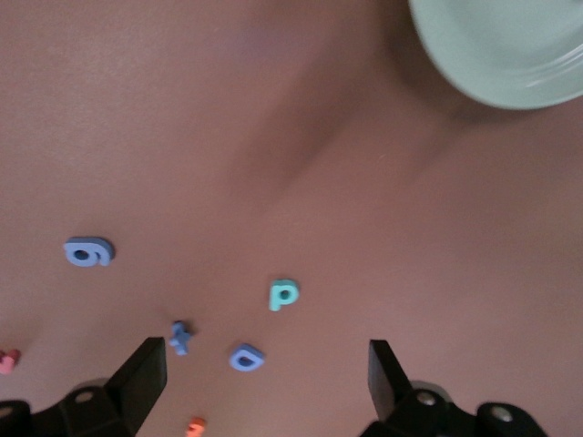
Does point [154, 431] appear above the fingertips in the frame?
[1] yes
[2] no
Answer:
[2] no
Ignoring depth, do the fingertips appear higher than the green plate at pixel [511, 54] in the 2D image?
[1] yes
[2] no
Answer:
[2] no
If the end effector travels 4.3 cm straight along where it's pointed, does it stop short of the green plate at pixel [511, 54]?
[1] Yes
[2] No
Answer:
[1] Yes
